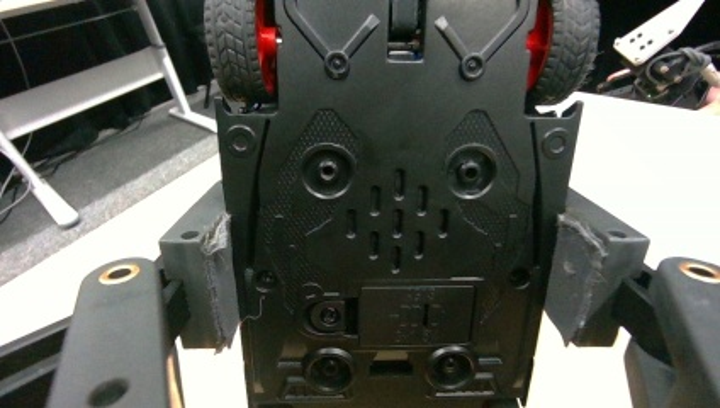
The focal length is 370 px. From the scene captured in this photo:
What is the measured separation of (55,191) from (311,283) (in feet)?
6.987

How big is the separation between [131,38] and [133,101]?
1.162 feet

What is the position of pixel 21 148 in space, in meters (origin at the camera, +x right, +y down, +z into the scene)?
(-1.664, -0.272, 1.796)

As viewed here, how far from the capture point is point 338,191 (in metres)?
0.080

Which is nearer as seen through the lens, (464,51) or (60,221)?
(464,51)

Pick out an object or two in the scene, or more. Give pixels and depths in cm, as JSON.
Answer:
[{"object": "black toy car", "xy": [394, 196], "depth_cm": 8.0}]

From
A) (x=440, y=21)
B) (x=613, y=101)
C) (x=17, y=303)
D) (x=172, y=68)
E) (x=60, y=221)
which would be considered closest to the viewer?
(x=440, y=21)

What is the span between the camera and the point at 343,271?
0.276ft

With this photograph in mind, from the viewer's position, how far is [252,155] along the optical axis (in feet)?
0.256

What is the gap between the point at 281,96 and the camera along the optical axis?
0.075 metres

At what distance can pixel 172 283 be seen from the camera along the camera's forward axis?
0.073m

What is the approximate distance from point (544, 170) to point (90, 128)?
2499 millimetres

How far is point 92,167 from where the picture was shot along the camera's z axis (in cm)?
182.2

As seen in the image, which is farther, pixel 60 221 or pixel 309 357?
pixel 60 221

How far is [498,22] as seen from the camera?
7.2 centimetres

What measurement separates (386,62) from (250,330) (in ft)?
0.226

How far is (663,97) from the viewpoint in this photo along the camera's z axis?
14.96 inches

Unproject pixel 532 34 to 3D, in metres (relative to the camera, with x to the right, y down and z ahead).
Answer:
(0.036, -0.036, 0.077)
